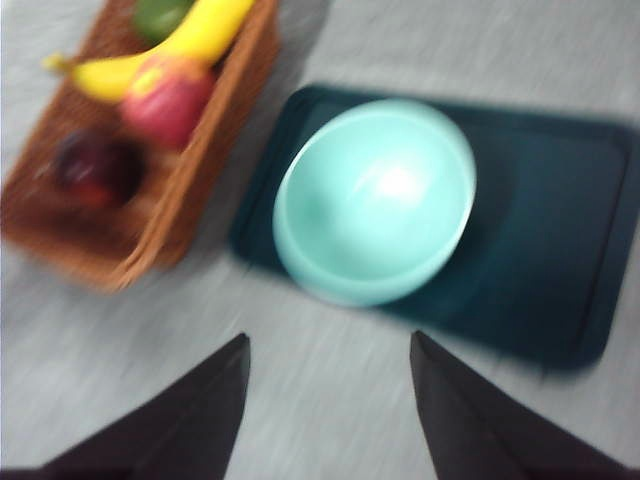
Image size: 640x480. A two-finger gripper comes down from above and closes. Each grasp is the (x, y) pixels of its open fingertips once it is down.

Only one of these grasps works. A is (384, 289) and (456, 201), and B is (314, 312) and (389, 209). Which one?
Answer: B

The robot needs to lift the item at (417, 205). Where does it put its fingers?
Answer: [[391, 231], [482, 271]]

